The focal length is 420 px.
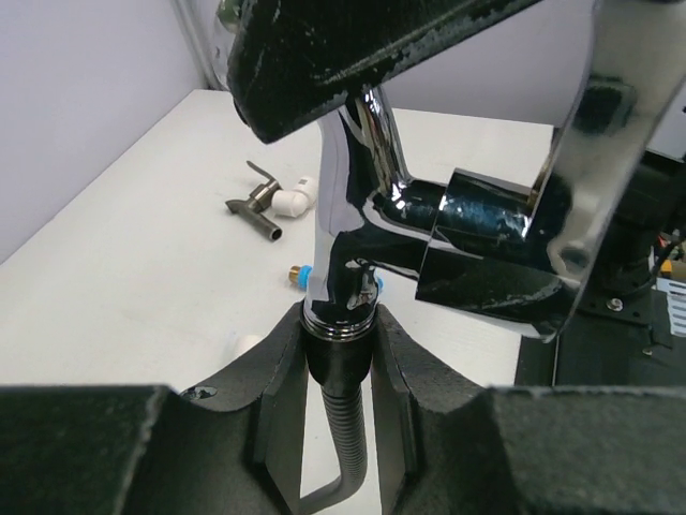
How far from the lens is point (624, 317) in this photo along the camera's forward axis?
42.9cm

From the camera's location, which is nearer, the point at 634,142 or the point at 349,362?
the point at 634,142

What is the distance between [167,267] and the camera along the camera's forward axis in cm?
55.7

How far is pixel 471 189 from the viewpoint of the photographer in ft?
0.284

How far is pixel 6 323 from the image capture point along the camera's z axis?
1.733 ft

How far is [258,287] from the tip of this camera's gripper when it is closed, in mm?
385

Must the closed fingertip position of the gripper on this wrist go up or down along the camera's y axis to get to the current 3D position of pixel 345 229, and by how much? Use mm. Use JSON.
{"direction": "up", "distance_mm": 25}

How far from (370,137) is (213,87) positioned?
93.6cm

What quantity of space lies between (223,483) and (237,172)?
0.663 meters

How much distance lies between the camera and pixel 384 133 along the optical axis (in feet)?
0.279

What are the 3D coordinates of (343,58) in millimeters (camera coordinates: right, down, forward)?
(0, -34, 69)

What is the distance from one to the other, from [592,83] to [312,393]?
398mm

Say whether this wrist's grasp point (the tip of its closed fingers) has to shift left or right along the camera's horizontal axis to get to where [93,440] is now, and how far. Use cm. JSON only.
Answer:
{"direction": "left", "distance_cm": 1.7}

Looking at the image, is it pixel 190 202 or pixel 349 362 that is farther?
pixel 190 202

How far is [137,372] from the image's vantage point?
46.2 cm

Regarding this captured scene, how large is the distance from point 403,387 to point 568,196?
0.047 meters

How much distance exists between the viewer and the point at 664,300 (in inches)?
17.25

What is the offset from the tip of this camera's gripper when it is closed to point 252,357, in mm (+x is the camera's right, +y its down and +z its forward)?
(-19, 4, -54)

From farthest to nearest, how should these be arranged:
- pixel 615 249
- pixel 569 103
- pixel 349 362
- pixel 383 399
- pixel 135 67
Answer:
pixel 135 67
pixel 569 103
pixel 615 249
pixel 349 362
pixel 383 399

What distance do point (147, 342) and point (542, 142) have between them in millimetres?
618

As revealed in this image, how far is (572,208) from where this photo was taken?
0.079 m

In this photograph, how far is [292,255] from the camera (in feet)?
1.790

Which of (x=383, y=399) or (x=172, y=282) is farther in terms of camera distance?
(x=172, y=282)

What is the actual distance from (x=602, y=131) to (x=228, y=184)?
63.7 cm

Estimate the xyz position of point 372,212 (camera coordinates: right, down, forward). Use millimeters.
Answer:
(6, -11, 90)

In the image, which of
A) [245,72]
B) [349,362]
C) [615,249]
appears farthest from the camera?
[615,249]

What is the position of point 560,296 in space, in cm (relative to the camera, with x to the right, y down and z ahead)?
(4.4, 0.7, 8.6)
